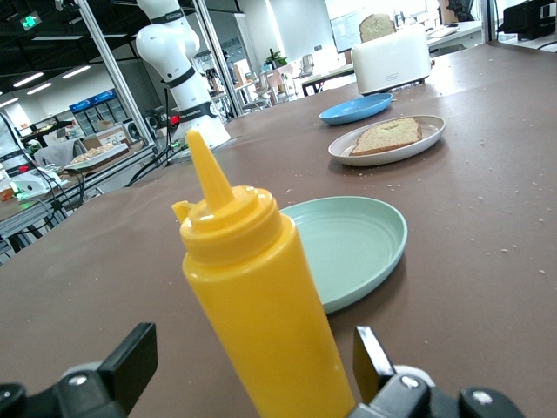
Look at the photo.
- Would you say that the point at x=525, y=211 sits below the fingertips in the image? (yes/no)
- No.
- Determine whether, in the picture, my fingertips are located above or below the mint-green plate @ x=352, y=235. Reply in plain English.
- The fingertips appear below the mint-green plate @ x=352, y=235 in the picture.
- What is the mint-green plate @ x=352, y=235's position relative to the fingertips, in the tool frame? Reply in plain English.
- 90 millimeters to the right, 10 millimeters up and 198 millimeters forward in the hand's frame.
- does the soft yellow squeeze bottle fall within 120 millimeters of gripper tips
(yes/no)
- yes
